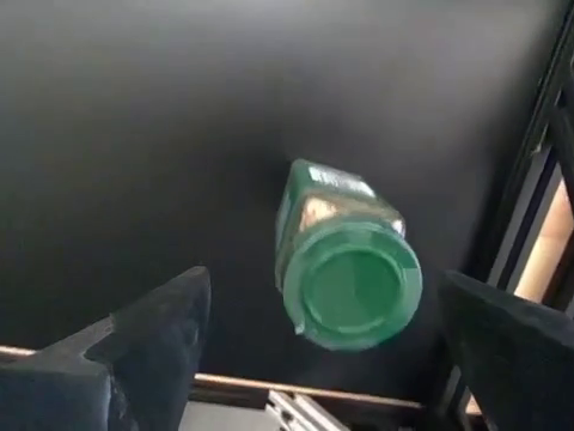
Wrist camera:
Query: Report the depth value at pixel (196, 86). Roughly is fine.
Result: 211 mm.
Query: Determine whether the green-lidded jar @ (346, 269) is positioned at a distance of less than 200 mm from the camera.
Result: Yes.
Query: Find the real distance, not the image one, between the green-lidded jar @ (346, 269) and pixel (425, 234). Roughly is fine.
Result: 133 mm.
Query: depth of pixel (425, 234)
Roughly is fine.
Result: 242 mm.
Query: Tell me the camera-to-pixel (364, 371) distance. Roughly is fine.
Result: 275 mm.
